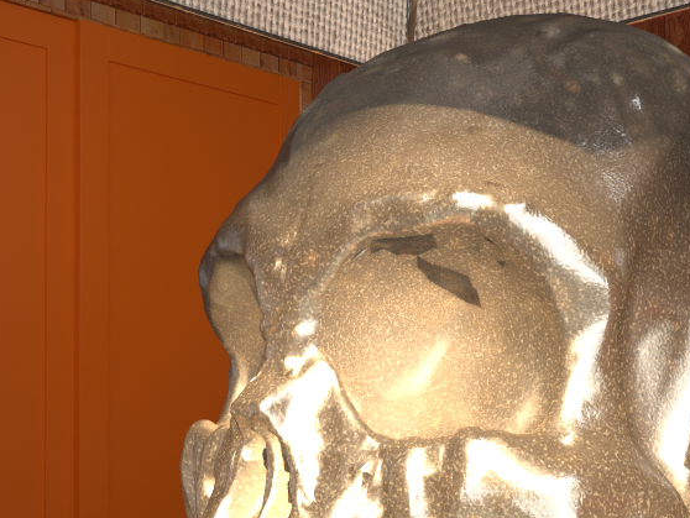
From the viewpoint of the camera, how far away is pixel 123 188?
11.0ft

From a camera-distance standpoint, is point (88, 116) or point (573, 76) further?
point (88, 116)

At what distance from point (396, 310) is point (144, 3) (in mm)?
3405

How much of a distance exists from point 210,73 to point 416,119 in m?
3.51

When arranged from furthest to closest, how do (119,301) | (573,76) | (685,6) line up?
(119,301)
(685,6)
(573,76)

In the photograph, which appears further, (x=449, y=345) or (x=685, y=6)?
(x=685, y=6)

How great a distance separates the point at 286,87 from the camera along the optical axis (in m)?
3.87

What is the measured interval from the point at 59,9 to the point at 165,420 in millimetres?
1239

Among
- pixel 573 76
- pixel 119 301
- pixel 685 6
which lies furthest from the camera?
pixel 119 301

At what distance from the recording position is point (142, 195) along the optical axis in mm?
3412

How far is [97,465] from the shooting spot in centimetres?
319

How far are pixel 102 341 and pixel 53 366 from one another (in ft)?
0.52

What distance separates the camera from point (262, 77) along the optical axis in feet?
12.5

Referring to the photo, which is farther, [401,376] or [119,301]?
[119,301]

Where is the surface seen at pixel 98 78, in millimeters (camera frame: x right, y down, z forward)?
(-719, -525, 3330)

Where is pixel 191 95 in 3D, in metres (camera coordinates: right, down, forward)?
(-0.49, -0.52, 3.58)

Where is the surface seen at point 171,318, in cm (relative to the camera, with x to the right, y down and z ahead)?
(-54, 19, 344)

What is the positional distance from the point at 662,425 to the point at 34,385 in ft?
10.1

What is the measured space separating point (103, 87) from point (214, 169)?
0.46 m

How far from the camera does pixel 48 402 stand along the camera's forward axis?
3.13 m

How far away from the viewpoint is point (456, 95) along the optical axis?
205 millimetres

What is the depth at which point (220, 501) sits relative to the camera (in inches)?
7.8

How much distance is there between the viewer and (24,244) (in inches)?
124
